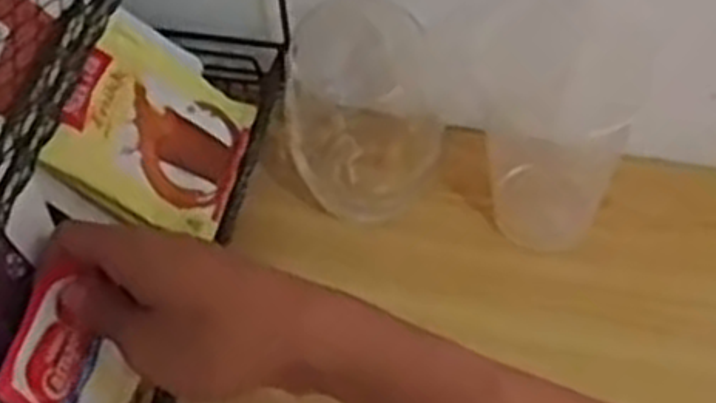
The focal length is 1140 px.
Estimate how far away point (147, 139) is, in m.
0.597
